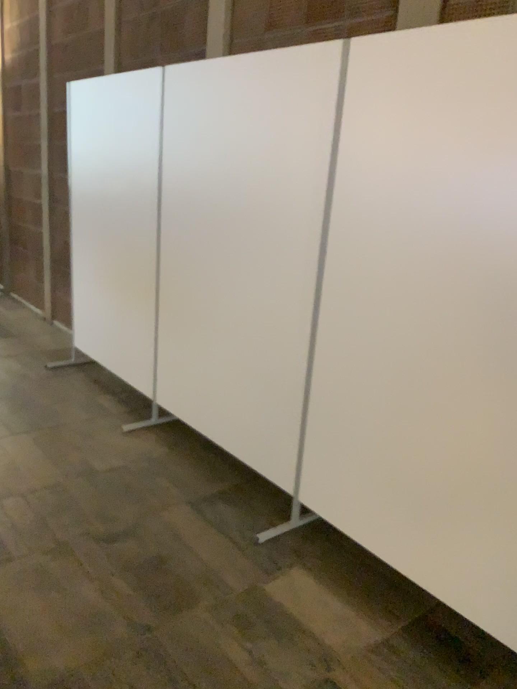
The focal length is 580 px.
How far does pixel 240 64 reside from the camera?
2.44m

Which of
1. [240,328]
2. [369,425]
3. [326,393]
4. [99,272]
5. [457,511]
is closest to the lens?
[457,511]

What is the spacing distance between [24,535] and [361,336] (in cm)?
156

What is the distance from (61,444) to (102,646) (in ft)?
4.75

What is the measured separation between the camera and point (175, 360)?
10.4 ft

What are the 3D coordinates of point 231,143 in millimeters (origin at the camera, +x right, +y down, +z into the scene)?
(-123, -876, 2545)

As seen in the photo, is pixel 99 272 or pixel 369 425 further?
pixel 99 272

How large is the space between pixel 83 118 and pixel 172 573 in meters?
2.83

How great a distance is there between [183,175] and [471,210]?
1589 mm

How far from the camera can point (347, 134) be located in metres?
2.04

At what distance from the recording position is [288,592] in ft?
7.00

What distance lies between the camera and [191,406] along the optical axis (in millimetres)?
3100

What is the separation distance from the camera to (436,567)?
1.96 meters

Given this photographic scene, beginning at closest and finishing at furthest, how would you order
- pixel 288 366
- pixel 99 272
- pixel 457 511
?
pixel 457 511 → pixel 288 366 → pixel 99 272

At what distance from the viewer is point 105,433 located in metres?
3.25

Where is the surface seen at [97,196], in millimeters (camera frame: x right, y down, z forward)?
(-1034, -928, 3691)

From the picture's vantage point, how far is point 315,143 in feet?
7.09

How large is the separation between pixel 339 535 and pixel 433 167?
1.50 m

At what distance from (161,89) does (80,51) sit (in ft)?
6.08

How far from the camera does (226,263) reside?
8.82 feet

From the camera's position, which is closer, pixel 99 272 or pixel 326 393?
pixel 326 393

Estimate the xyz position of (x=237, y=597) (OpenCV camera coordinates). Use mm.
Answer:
(-81, 917, 2086)
